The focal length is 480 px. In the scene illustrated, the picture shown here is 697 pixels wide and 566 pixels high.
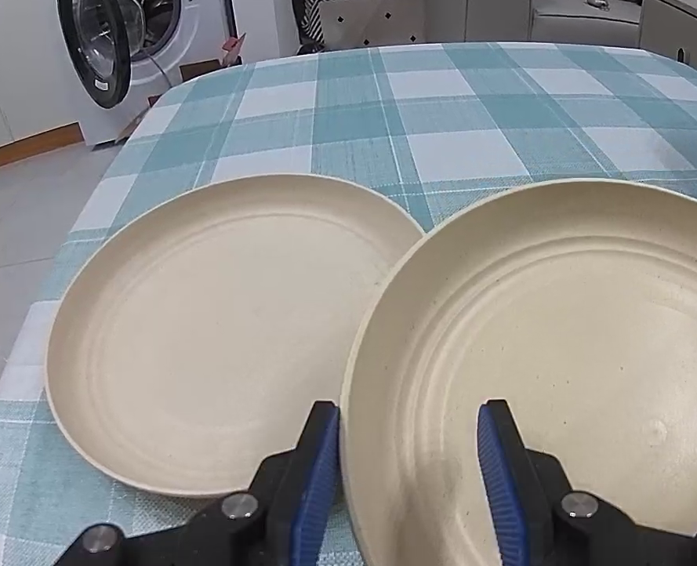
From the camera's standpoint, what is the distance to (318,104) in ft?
1.41

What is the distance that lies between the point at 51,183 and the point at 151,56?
551 millimetres

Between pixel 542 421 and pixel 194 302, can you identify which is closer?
pixel 542 421

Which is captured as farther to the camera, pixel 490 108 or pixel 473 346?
pixel 490 108

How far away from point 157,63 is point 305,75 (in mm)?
1111

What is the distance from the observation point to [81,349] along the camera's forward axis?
0.733 ft

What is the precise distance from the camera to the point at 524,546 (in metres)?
0.07

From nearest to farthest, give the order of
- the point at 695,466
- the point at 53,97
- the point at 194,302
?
the point at 695,466, the point at 194,302, the point at 53,97

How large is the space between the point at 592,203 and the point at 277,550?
179 millimetres

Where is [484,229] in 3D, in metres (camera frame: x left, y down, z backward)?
(-0.052, -0.021, -0.178)

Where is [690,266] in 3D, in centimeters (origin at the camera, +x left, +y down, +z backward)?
(-15.0, -0.8, -17.4)

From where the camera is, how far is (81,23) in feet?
3.88

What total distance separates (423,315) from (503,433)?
0.07 metres

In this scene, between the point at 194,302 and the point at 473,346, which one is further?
the point at 194,302

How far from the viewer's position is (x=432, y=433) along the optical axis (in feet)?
0.50

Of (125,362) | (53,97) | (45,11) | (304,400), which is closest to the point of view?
(304,400)

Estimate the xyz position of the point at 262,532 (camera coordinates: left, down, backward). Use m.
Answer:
(0.016, 0.044, -0.076)

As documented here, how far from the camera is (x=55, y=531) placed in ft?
0.53

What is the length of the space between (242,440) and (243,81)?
1.436 ft

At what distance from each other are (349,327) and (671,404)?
14.5 centimetres

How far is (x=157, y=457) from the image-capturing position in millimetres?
184

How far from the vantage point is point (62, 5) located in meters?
1.10

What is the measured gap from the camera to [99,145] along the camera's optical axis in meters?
1.55
